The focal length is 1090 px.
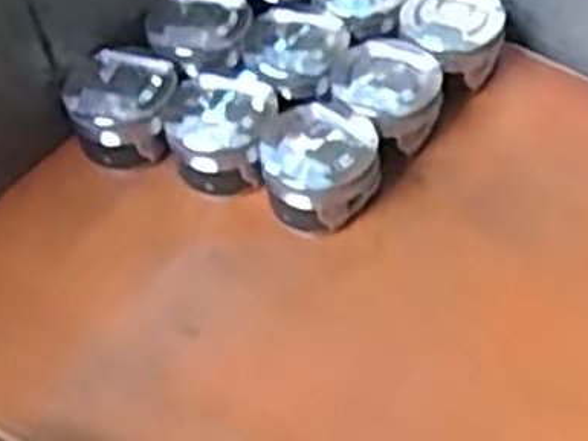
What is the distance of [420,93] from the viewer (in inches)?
32.75

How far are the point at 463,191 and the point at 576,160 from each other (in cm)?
9.5

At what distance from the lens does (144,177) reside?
2.859ft

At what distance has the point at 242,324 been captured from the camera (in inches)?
30.21

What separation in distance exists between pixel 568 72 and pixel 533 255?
21.6cm

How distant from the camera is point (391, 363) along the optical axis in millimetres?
720

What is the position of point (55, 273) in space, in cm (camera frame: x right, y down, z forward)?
(-17.1, 4.0, 82.7)

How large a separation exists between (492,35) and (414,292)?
250mm

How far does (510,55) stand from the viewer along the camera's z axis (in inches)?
36.10

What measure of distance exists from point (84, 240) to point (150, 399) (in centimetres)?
15.4

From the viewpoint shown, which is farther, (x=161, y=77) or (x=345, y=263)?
(x=161, y=77)

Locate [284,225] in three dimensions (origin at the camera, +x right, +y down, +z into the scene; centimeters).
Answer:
(-0.6, 0.4, 81.4)

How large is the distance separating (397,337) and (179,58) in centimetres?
31.3

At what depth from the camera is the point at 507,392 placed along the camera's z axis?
0.70 meters

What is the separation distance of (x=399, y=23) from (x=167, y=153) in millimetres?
213

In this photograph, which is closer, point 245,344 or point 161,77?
point 245,344

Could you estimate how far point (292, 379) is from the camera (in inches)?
28.68

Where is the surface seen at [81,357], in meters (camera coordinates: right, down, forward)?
(-0.144, 0.095, 0.777)

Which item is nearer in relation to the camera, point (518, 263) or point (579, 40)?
point (518, 263)

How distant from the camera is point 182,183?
85.4 cm

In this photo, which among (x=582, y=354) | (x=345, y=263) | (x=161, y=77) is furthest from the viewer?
(x=161, y=77)

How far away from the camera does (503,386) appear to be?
2.296ft

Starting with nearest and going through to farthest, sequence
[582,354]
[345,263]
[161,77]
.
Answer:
[582,354]
[345,263]
[161,77]
